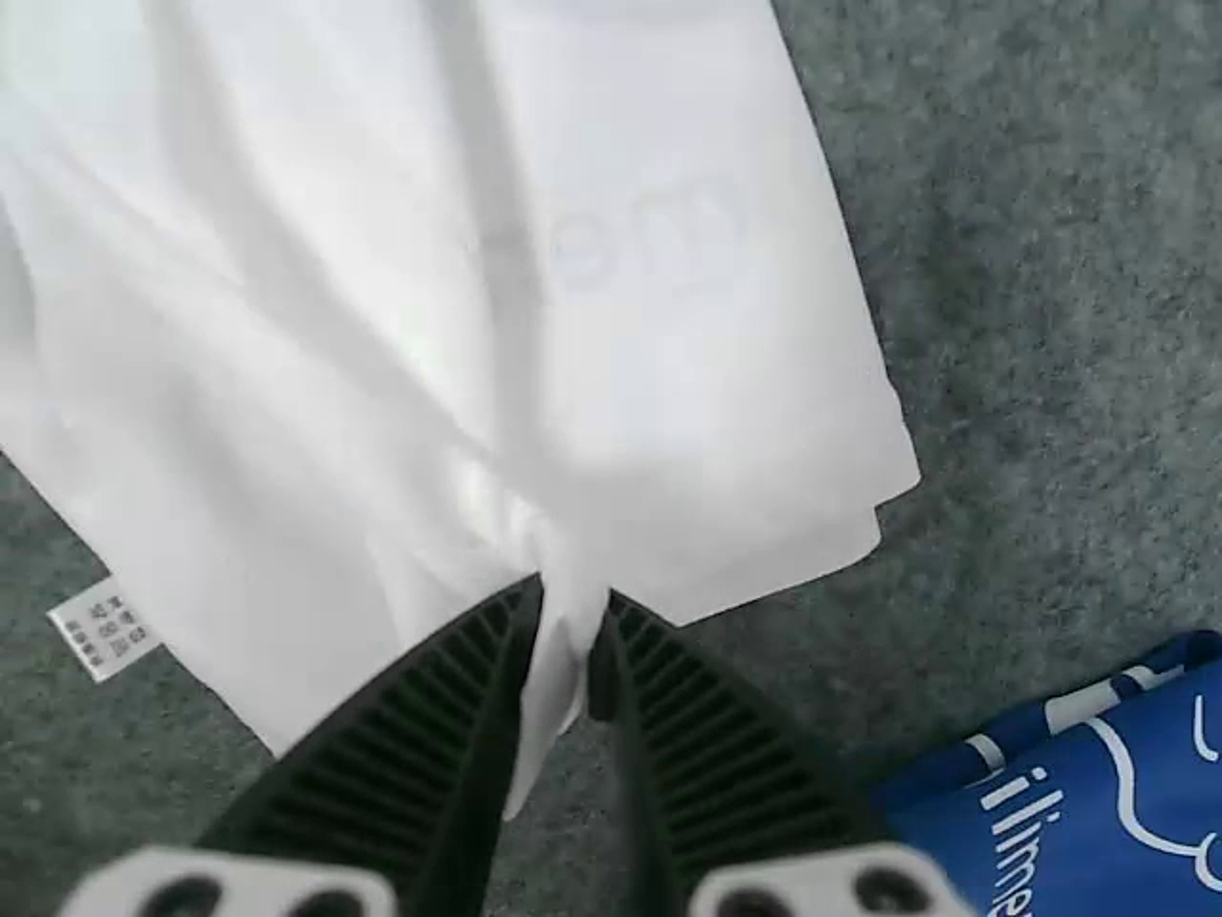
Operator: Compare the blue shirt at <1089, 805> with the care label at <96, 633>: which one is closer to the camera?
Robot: The care label
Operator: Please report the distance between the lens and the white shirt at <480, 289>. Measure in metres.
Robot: 0.15 metres
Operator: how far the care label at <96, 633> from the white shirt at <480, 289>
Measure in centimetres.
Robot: 9 centimetres
